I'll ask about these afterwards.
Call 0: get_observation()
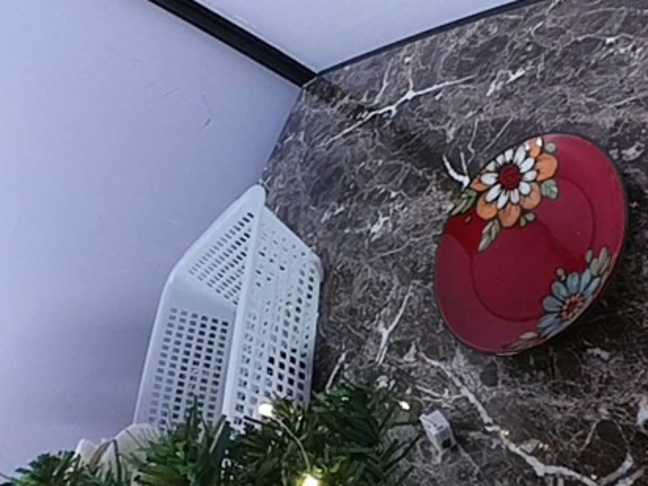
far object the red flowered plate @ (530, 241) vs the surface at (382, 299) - the surface at (382, 299)
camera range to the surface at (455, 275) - 38.1 cm
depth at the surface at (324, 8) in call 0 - 70.1 cm
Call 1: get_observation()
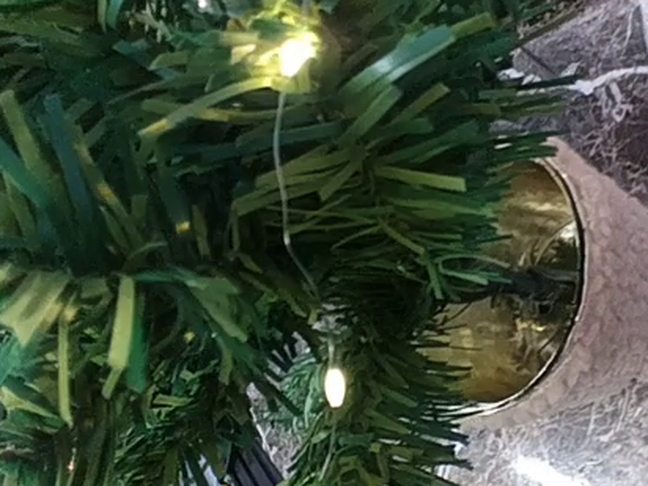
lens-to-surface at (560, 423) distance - 21.0 cm
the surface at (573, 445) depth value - 20.1 cm
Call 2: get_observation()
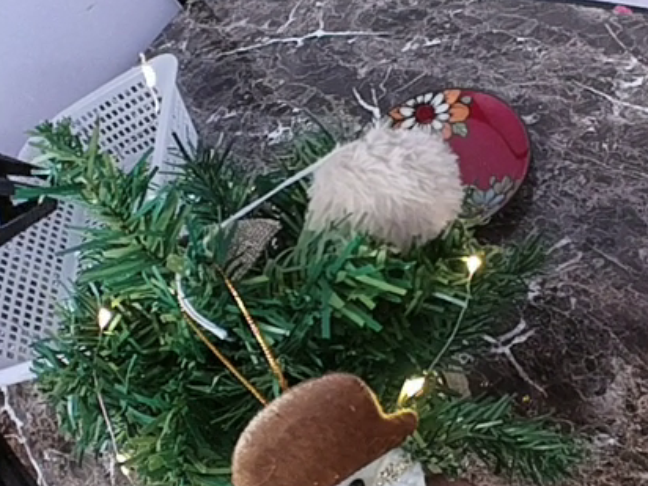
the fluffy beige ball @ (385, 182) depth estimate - 17.5 cm
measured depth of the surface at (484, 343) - 36.6 cm
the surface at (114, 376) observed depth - 16.4 cm
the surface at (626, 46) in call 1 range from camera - 20.8 cm
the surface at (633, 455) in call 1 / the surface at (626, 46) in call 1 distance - 17.8 cm
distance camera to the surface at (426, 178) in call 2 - 17.6 cm
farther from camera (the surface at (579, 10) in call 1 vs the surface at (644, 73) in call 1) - the surface at (579, 10) in call 1
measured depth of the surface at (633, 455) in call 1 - 17.3 cm
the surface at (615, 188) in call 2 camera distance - 37.6 cm
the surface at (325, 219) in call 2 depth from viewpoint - 17.8 cm
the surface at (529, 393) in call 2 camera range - 33.5 cm
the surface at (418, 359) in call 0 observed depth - 39.7 cm
